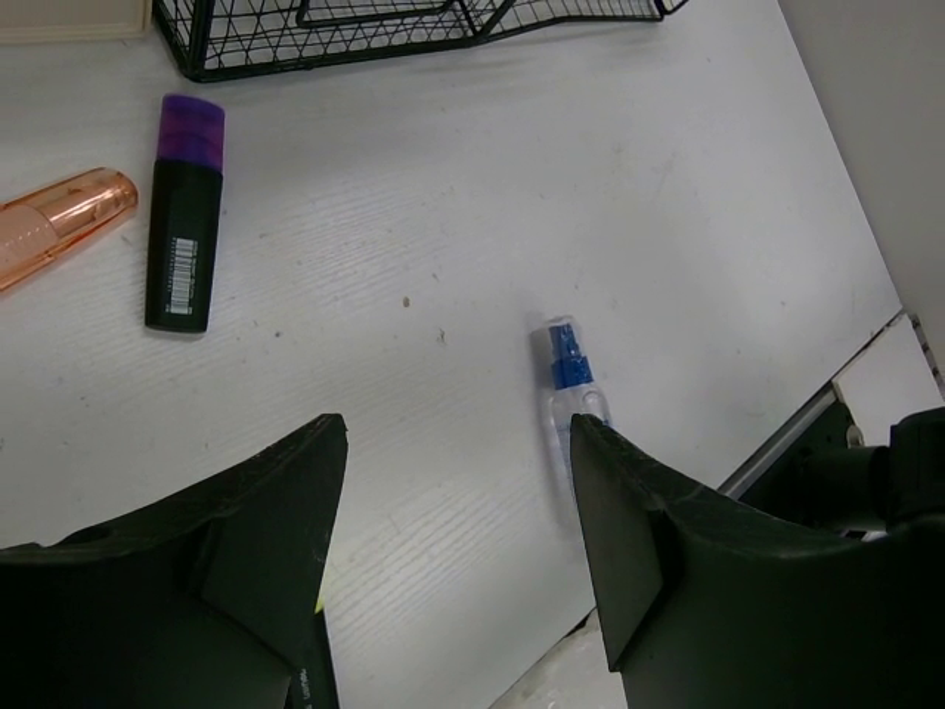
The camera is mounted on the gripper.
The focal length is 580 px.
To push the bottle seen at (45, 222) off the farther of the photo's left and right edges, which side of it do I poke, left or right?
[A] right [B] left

[B]

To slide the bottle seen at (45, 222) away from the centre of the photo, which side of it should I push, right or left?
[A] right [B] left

[A]

